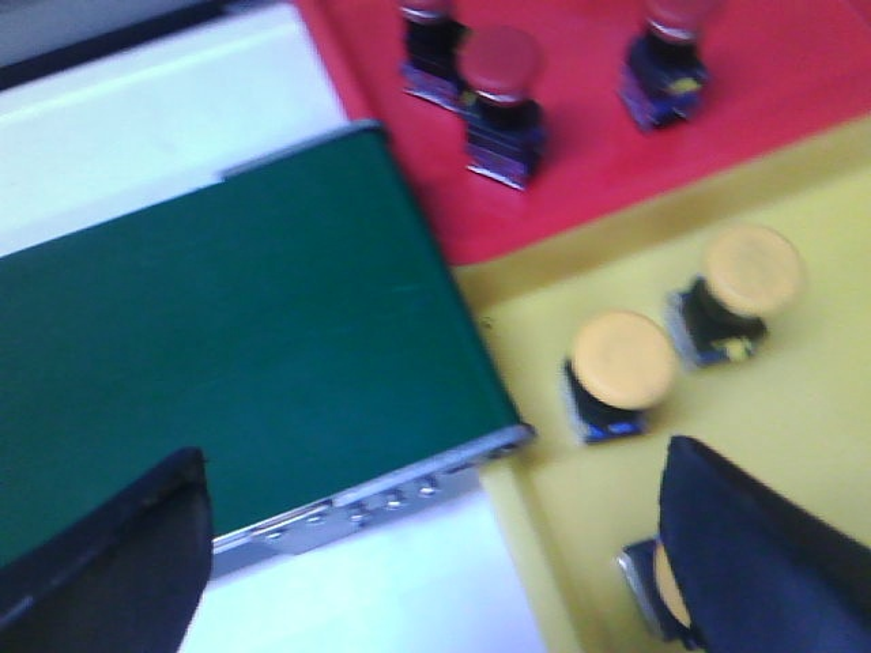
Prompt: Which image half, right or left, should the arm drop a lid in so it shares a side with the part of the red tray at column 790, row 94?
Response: right

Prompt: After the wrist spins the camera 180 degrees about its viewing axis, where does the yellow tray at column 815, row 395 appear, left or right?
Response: left

